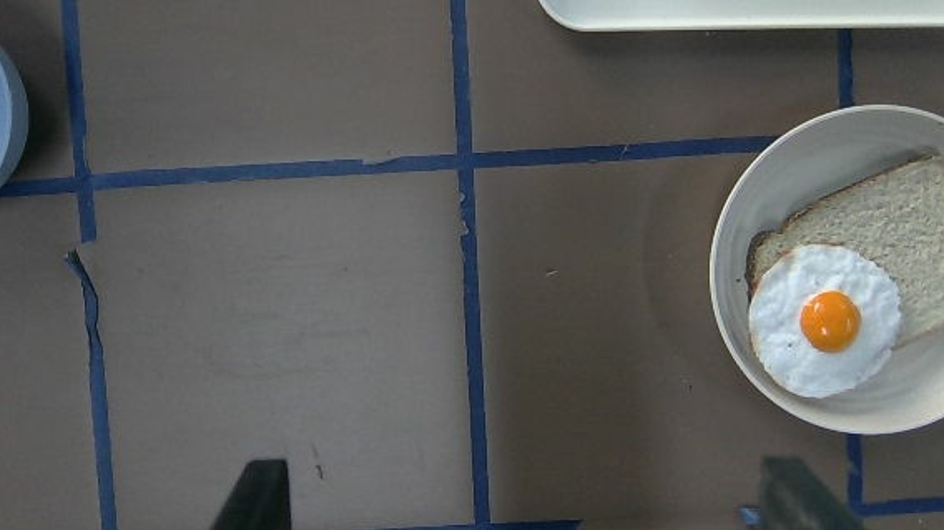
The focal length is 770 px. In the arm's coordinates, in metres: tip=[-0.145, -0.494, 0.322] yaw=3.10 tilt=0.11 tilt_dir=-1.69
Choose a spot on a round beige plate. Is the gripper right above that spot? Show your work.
Round beige plate: pixel (921, 391)
Spot straight below the gripper: (478, 289)
Gap right in the image ~ 0.275 m
Gap up in the image ~ -0.068 m
Image right, in the arm's axes = (cos(yaw), sin(yaw)) = (cos(3.10), sin(3.10)) = (-0.999, 0.042)
Image up, in the arm's axes = (-sin(yaw), cos(yaw)) = (-0.042, -0.999)
Move = gap right * image right + gap up * image up = 0.275 * (-0.999, 0.042) + (-0.068) * (-0.042, -0.999) = (-0.272, 0.079) m
Goal = tip + move = (-0.145, -0.494) + (-0.272, 0.079) = (-0.417, -0.415) m
Distance to move = sqrt((-0.272)**2 + 0.079**2) = 0.283 m
Lined up (within 0.02 m)? 0.283 >= 0.02, so no
